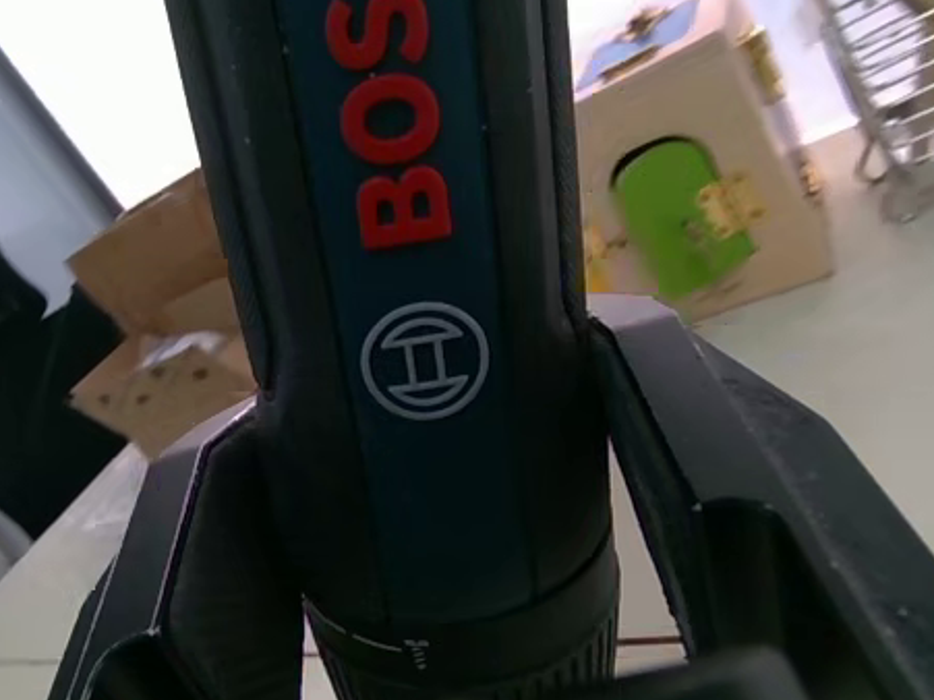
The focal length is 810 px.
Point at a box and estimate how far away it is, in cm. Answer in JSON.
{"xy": [164, 377], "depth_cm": 60.4}
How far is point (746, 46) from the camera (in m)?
0.378
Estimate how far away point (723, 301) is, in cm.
42.2
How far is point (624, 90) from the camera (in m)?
0.381
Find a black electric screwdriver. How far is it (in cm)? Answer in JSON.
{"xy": [367, 11], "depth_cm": 6.1}
